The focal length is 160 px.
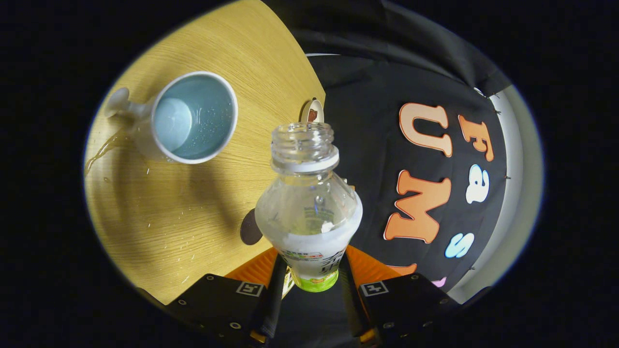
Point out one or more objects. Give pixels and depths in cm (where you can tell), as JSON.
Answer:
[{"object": "tabletop", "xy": [194, 217], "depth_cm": 20.6}, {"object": "bottle", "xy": [309, 203], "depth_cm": 7.9}, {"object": "cup", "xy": [194, 116]}]

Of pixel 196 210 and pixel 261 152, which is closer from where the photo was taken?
pixel 196 210

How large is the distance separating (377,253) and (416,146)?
599 millimetres

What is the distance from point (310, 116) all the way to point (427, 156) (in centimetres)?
56.6

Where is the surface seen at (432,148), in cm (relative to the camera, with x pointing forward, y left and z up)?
(59.4, -57.1, 17.8)

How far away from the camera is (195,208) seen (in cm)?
21.1

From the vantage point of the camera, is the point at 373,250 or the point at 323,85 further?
the point at 323,85

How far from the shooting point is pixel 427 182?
0.590 m

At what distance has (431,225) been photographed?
56.8cm

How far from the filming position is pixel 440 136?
583mm

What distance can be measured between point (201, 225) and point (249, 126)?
0.833 ft

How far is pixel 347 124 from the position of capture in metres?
0.716

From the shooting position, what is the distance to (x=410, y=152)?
2.046 feet

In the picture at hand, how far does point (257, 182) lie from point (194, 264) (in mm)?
266

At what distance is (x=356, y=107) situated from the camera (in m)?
0.711

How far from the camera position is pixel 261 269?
95 millimetres

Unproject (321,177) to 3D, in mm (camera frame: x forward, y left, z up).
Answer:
(79, -4, 2)

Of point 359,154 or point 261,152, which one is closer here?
point 261,152
